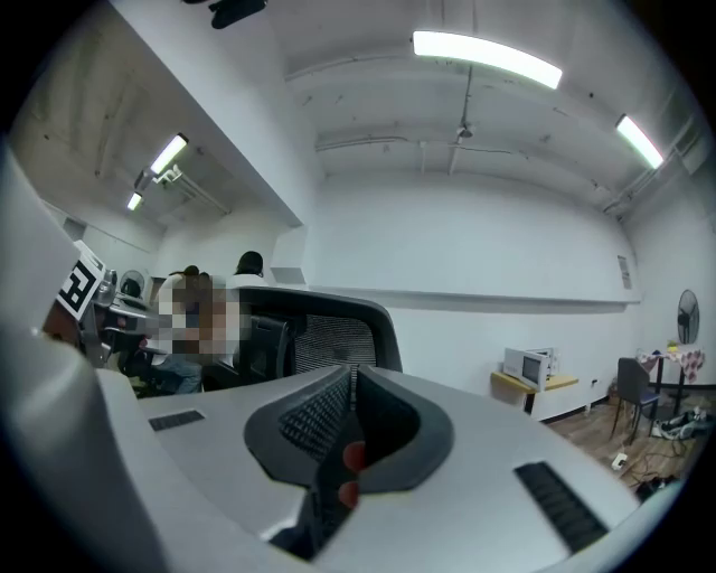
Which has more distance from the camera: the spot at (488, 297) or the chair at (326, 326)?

My answer is the spot at (488, 297).

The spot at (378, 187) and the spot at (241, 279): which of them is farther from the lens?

It's the spot at (378, 187).

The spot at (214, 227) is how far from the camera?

It's roughly 9.0 feet from the lens.

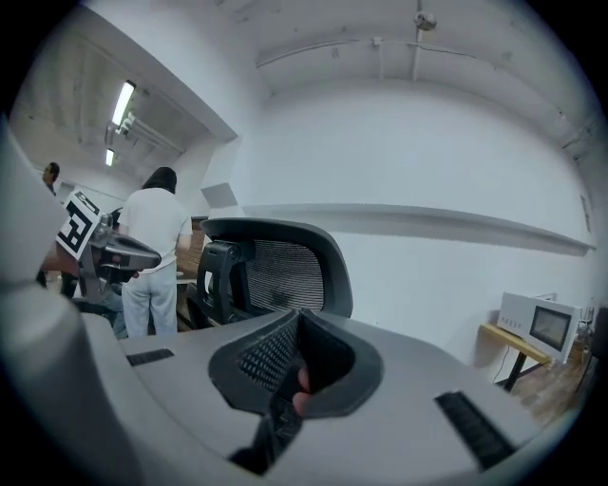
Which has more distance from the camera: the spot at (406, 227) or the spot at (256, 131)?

My answer is the spot at (256, 131).

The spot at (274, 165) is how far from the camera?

It's roughly 3.7 feet from the lens.

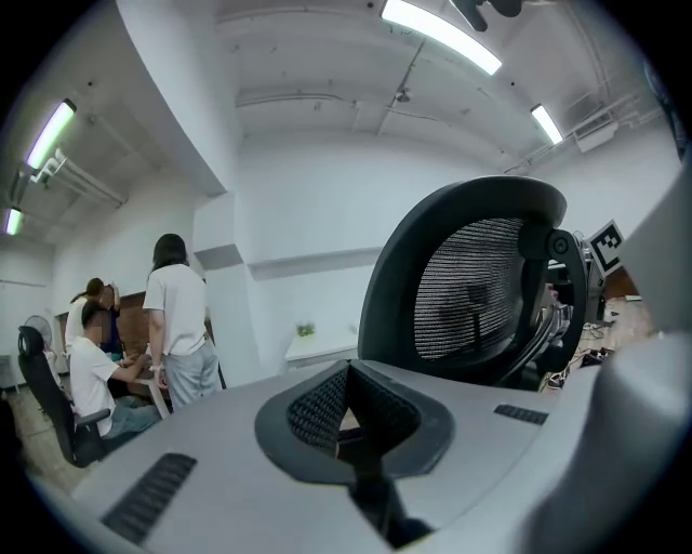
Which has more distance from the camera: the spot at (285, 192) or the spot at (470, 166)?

My answer is the spot at (470, 166).

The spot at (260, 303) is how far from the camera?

It's roughly 4.8 feet from the lens.

